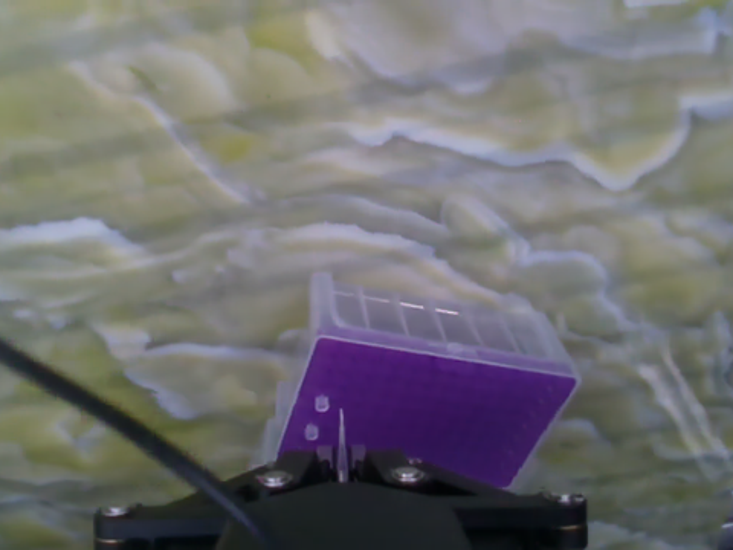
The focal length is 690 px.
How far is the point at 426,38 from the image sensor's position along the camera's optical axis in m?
0.254

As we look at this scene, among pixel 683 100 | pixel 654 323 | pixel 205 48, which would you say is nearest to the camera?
pixel 205 48

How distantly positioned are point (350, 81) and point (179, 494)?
0.263 metres

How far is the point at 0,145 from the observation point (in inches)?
10.23

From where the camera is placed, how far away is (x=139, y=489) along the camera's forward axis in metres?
0.391

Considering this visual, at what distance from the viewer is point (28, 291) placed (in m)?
0.300

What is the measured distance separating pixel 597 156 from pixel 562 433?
178 mm

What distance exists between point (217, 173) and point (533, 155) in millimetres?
130

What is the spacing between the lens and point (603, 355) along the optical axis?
36.5 centimetres

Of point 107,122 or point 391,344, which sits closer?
point 107,122

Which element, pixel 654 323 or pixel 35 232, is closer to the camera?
pixel 35 232

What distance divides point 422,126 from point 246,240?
0.090 meters

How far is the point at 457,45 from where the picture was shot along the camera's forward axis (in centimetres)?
25.6

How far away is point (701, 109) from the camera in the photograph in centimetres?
28.4

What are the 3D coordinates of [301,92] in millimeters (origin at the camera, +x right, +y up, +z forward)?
(-25, 69, 260)

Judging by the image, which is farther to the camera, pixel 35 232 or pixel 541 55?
pixel 35 232

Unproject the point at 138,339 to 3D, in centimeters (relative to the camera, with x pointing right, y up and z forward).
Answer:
(-10.8, -3.1, 32.4)

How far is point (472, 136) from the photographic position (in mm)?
279

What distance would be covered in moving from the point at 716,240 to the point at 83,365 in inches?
12.01

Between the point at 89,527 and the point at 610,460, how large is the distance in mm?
312

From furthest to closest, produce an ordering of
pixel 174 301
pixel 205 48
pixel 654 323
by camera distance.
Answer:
pixel 654 323 → pixel 174 301 → pixel 205 48

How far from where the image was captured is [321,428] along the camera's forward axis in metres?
0.307

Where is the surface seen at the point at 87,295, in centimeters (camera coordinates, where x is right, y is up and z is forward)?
(-12.4, -0.9, 30.6)
